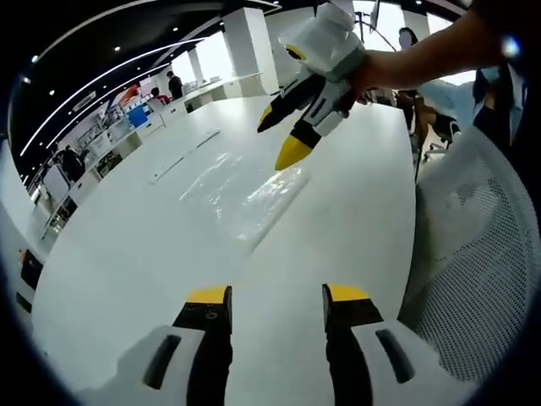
What's the distance from my viewpoint to the white table at column 135, row 254? Round it. Answer: Its depth is about 10 inches.
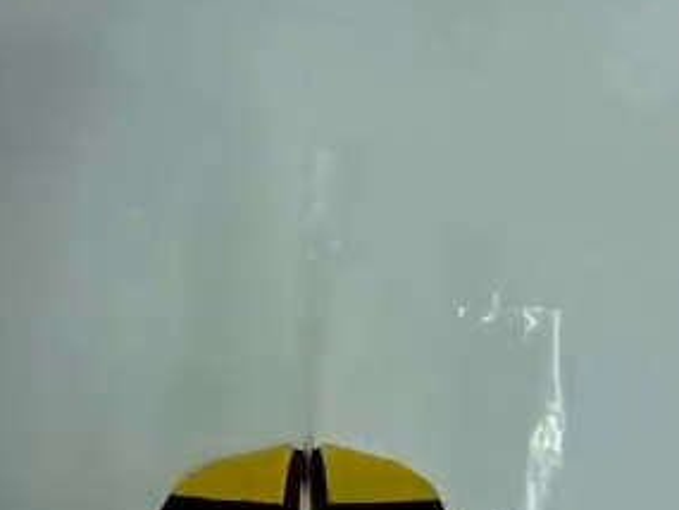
What's the distance from my viewpoint to the spot at pixel column 179, row 146? Round it. Answer: Its depth is about 10 inches.
